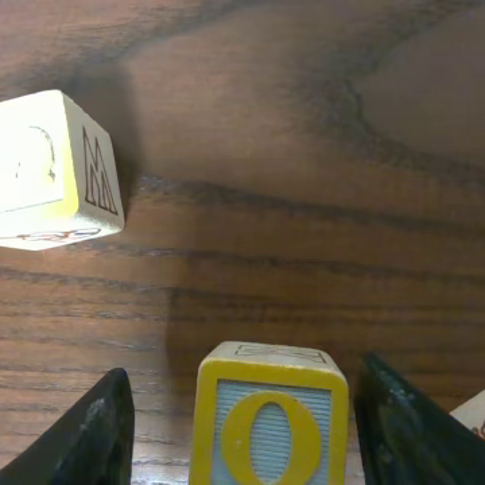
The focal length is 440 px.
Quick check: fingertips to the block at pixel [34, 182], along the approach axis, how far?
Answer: Something like 2.0 cm.
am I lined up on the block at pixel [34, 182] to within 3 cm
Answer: no
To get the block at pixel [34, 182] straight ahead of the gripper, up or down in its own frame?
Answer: It's up.
